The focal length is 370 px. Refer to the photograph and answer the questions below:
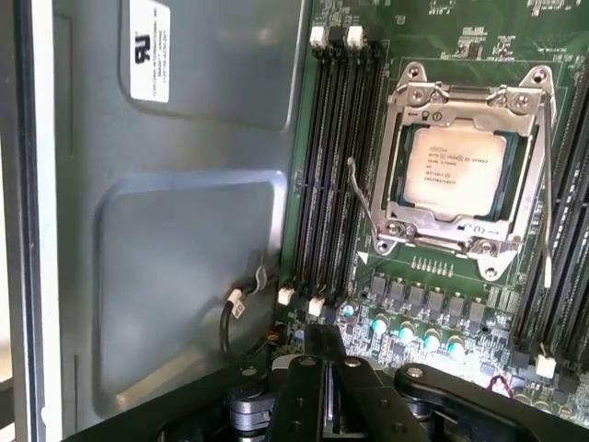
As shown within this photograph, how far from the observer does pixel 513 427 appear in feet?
0.27

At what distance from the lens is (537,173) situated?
6.64 inches

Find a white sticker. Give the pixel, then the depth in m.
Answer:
[150,45], 0.117 m

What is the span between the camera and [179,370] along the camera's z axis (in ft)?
0.55

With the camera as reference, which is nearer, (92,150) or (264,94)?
(92,150)

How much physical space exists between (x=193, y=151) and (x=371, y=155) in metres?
0.10

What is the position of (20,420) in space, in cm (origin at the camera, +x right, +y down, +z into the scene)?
(-8.1, 5.7, 10.6)

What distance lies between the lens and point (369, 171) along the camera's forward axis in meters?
0.20

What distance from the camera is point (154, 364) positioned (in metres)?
0.15

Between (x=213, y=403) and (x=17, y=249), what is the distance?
65 millimetres

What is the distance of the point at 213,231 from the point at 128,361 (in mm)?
66

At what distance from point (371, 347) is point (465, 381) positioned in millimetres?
117

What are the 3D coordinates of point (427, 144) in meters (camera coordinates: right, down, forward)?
(0.066, -0.041, 0.181)

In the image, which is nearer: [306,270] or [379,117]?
[379,117]

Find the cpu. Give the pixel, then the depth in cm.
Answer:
(455, 175), 17.8 cm

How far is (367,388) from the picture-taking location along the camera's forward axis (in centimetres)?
9.8

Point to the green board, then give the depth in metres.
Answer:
[433, 27], 0.179 metres

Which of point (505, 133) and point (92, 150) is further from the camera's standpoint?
point (505, 133)

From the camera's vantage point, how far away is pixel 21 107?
8.6cm

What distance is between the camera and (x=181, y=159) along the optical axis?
0.14 metres

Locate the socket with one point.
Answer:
[460,242]
